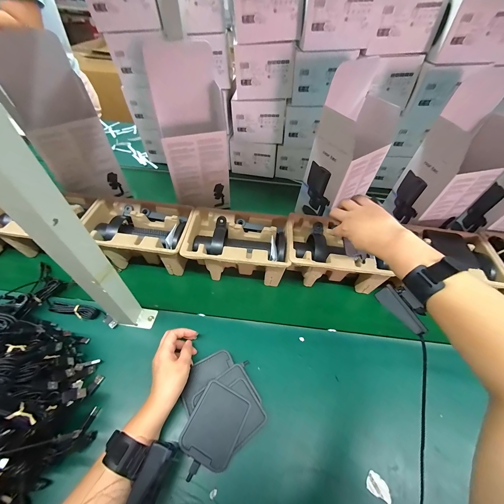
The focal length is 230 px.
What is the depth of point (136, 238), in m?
0.49
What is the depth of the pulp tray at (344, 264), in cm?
54.2
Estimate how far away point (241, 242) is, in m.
0.49
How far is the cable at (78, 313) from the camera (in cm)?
46.7
